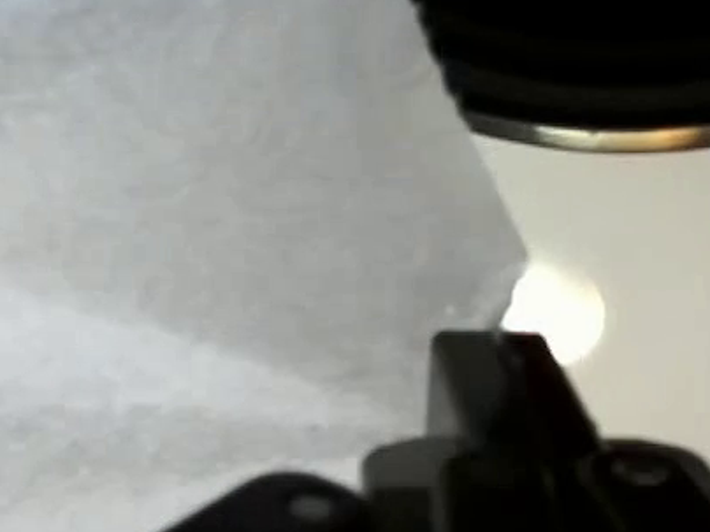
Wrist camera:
**Question:** Which of these two is further from the camera: the spot at column 466, row 432, the spot at column 691, row 246? Tell me briefly.
**Answer:** The spot at column 691, row 246 is the farther one.

**Question:** Of the spot at column 519, row 181 and the spot at column 603, row 508, which sits deeper in the scene? Tell me briefly.
**Answer:** The spot at column 519, row 181 is further.

**Question:** Looking at this photo, what's the depth of the spot at column 420, row 492? Tell me briefly.
**Answer:** Close to 5.2 in.

